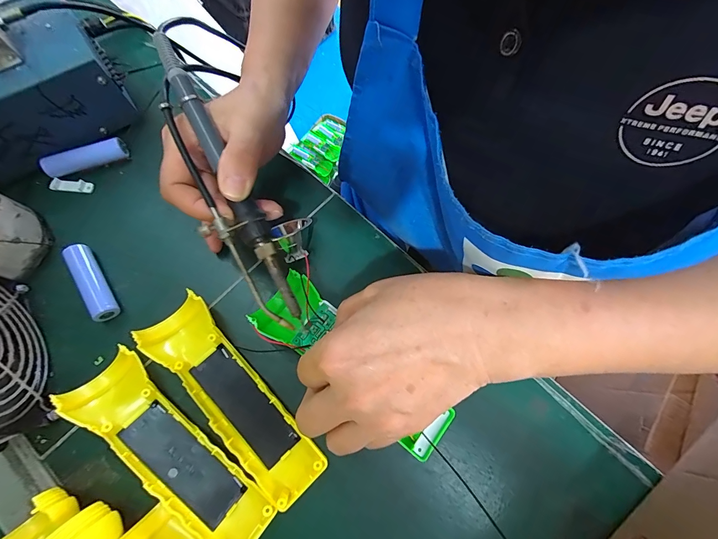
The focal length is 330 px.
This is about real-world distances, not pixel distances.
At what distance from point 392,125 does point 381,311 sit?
0.11 m

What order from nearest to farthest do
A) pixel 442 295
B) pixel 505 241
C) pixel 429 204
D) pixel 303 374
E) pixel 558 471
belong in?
pixel 505 241
pixel 442 295
pixel 303 374
pixel 429 204
pixel 558 471

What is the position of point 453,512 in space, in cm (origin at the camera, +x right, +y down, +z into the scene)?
(6.7, 17.1, 23.4)

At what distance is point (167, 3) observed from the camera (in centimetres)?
60.9

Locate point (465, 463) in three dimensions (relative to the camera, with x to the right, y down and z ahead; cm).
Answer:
(7.8, 14.2, 24.3)

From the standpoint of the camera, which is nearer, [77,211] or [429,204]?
[429,204]

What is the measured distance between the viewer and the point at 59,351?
25.8 centimetres

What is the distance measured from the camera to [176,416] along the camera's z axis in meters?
0.24

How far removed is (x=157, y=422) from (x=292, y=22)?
0.33 meters

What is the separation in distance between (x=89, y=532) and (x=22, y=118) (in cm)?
29.9

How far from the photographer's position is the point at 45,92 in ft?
0.84

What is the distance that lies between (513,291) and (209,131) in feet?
0.69

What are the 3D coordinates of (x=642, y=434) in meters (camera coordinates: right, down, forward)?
(0.387, 0.225, 0.455)

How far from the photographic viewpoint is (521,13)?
0.465 feet

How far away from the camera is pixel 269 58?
0.860 feet

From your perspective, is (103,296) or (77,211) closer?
(103,296)

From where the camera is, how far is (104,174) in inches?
12.05

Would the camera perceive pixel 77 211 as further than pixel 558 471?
Yes

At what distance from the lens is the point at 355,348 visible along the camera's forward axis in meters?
0.17

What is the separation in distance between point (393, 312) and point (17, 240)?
0.970 feet

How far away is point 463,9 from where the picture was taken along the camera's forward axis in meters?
0.15

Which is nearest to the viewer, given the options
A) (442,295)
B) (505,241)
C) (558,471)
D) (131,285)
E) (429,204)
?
(505,241)

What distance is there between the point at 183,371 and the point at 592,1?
0.30 meters
